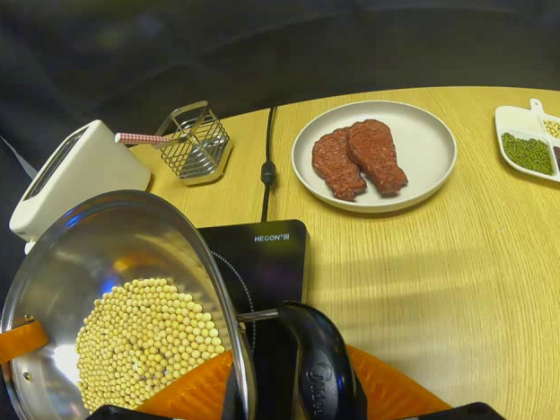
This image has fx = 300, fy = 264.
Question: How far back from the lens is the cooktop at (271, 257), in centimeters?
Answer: 23.9 centimeters

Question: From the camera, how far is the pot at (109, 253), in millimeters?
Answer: 216 millimeters

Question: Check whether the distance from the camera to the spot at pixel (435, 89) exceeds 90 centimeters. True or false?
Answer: false

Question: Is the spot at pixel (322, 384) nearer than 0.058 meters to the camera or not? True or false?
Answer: false

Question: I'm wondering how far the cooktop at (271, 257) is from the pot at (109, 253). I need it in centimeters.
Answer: 14.3 centimeters

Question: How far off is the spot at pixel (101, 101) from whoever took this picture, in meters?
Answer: 0.508 meters

